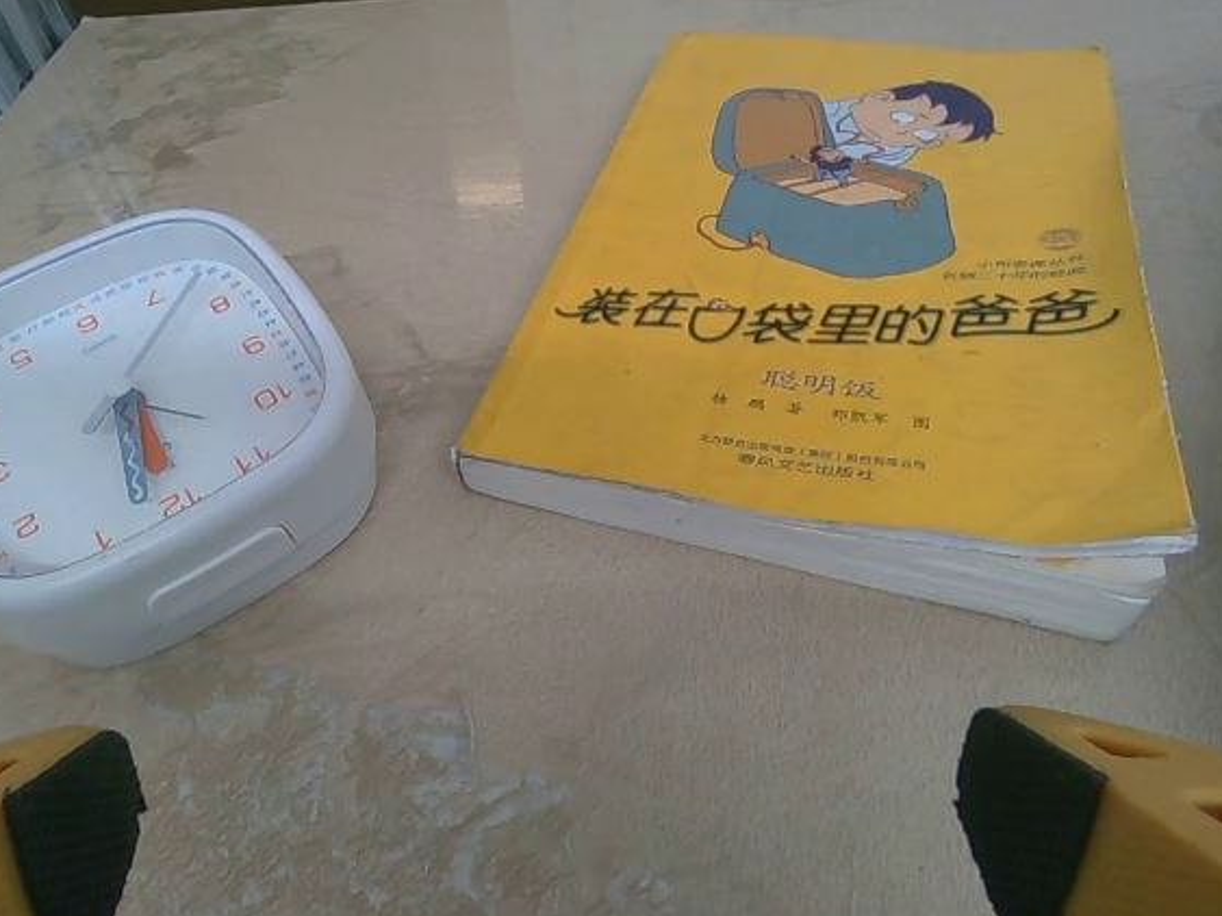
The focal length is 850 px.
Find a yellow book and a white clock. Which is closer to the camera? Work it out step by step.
Yellow book: at (845, 300), depth: about 21.1 cm
White clock: at (120, 428), depth: about 18.1 cm
Comparison: 18.1 < 21.1
Closer to the camera: white clock
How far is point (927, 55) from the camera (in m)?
0.29
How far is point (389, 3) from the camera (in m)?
0.39
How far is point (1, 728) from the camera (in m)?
0.17
